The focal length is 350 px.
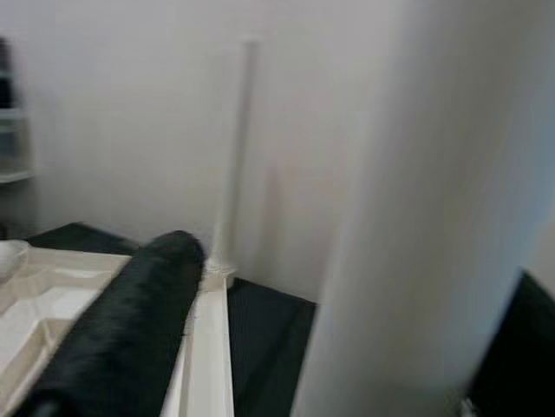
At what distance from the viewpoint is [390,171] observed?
0.212ft

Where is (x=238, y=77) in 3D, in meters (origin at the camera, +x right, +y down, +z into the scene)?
(-0.063, -0.190, 0.510)

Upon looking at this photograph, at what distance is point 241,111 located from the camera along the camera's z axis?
51.5 cm

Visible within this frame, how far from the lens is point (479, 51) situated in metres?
0.051

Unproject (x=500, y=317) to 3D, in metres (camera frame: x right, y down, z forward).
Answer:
(0.040, 0.020, 0.065)

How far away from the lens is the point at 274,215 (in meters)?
0.561

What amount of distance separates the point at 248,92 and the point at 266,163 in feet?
0.348

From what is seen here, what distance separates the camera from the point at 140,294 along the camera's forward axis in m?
0.066

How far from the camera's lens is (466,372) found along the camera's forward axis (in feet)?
0.215

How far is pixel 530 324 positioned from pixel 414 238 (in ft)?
0.080

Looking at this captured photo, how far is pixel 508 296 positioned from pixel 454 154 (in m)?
0.029

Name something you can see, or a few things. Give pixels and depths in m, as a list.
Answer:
- leg [417,216]: 0.062 m

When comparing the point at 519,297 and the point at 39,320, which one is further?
the point at 39,320

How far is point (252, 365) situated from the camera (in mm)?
414

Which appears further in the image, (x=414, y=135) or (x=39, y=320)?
(x=39, y=320)

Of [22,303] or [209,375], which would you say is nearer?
[209,375]

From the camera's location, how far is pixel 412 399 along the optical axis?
6.5cm
